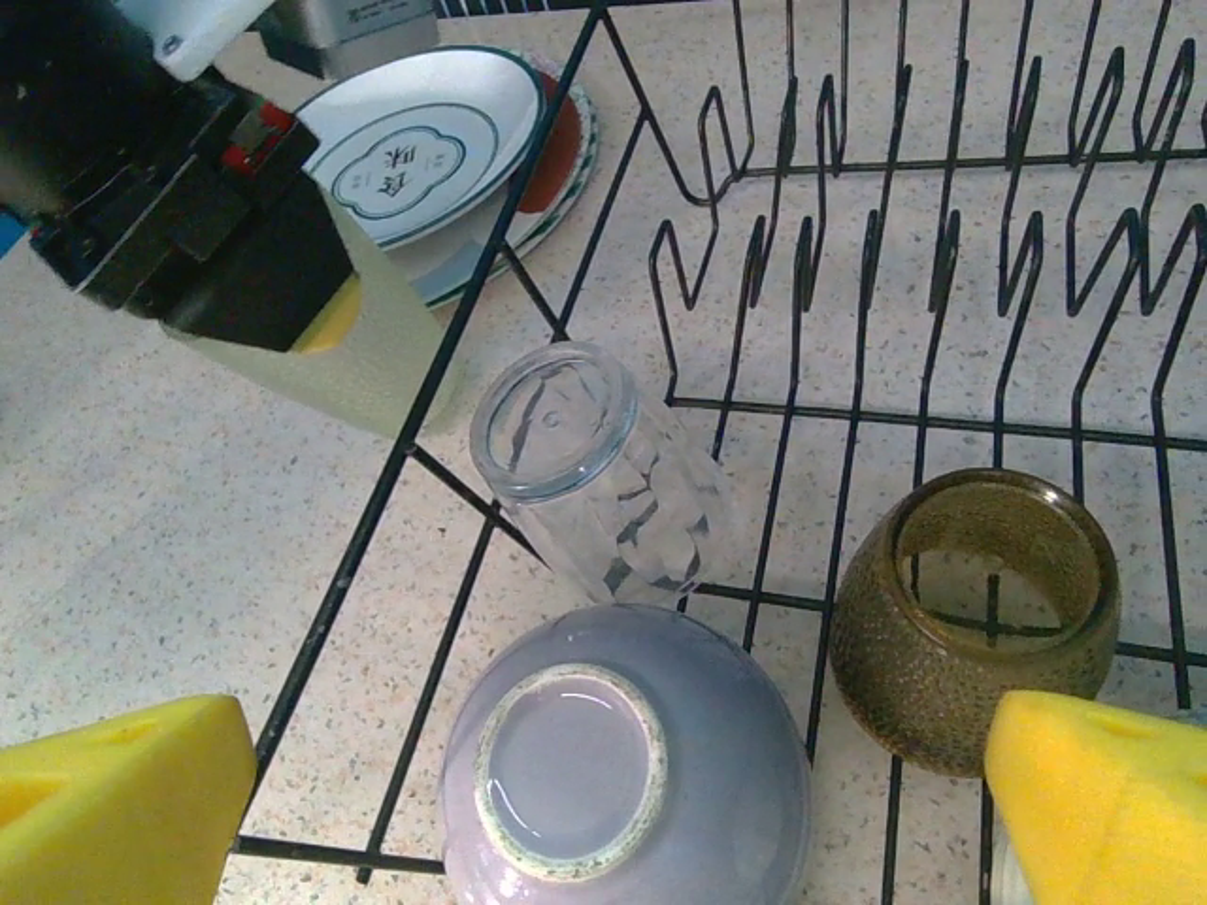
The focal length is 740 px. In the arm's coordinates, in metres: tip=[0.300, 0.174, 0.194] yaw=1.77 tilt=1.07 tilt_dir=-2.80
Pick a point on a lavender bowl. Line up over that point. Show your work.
Lavender bowl: at (627, 764)
Where the gripper would land: (720, 837)
Offset right in the image ≈ -0.020 m
Offset up in the image ≈ 0.016 m
Image right, in the arm's axes = (cos(yaw), sin(yaw)) = (cos(1.77), sin(1.77)) = (-0.198, 0.980)
Image up, in the arm's axes = (-sin(yaw), cos(yaw)) = (-0.980, -0.198)
Move = offset right × image right + offset up × image up = -0.020 × (-0.198, 0.980) + 0.016 × (-0.980, -0.198) = (-0.012, -0.023) m
Goal = tip + move = (0.300, 0.174) + (-0.012, -0.023) = (0.288, 0.151) m
Length of the move = √((-0.012)² + (-0.023)²) = 0.026 m
Lined up to begin with (within 0.02 m)? 0.026 ≥ 0.02, so no
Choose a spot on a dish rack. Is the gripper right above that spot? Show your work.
Dish rack: at (1134, 274)
Where the gripper would land: (720, 837)
Offset right in the image ≈ 0.183 m
Offset up in the image ≈ 0.211 m
Image right, in the arm's axes = (cos(yaw), sin(yaw)) = (cos(1.77), sin(1.77)) = (-0.198, 0.980)
Image up, in the arm's axes = (-sin(yaw), cos(yaw)) = (-0.980, -0.198)
Move = offset right × image right + offset up × image up = 0.183 × (-0.198, 0.980) + 0.211 × (-0.980, -0.198) = (-0.243, 0.138) m
Goal = tip + move = (0.300, 0.174) + (-0.243, 0.138) = (0.057, 0.312) m
Length of the move = √((-0.243)² + 0.138²) = 0.279 m
Lined up (within 0.02 m)? 0.279 ≥ 0.02, so no
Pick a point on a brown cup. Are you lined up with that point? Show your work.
Brown cup: at (925, 674)
Where the gripper would land: (720, 837)
Offset right in the image ≈ 0.054 m
Offset up in the image ≈ 0.033 m
Image right, in the arm's axes = (cos(yaw), sin(yaw)) = (cos(1.77), sin(1.77)) = (-0.198, 0.980)
Image up, in the arm's axes = (-sin(yaw), cos(yaw)) = (-0.980, -0.198)
Move = offset right × image right + offset up × image up = 0.054 × (-0.198, 0.980) + 0.033 × (-0.980, -0.198) = (-0.043, 0.046) m
Goal = tip + move = (0.300, 0.174) + (-0.043, 0.046) = (0.257, 0.220) m
Length of the move = √((-0.043)² + 0.046²) = 0.063 m
Lined up (within 0.02 m)? 0.063 ≥ 0.02, so no
